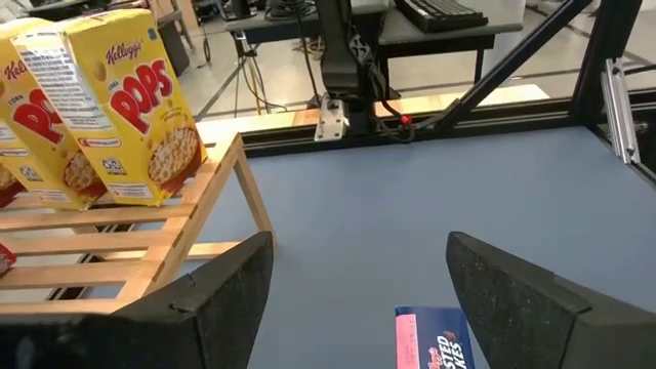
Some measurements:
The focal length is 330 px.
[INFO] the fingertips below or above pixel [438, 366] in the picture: above
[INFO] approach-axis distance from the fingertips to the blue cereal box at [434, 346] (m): 0.04
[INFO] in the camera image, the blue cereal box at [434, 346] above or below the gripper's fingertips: below
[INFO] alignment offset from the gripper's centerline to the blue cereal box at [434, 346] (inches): right: 2, then down: 3
